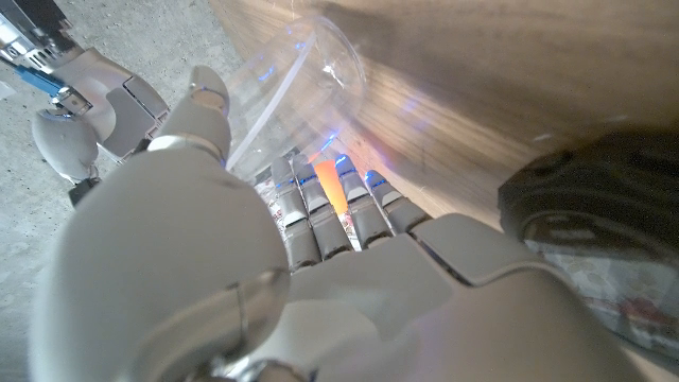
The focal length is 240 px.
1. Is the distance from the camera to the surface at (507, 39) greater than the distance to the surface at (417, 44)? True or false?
false
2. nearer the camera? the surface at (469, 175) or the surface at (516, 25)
surface at (516, 25)
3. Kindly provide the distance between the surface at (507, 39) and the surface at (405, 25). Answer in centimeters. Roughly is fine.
4
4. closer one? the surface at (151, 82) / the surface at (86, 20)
surface at (86, 20)
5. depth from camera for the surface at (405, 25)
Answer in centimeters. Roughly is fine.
9
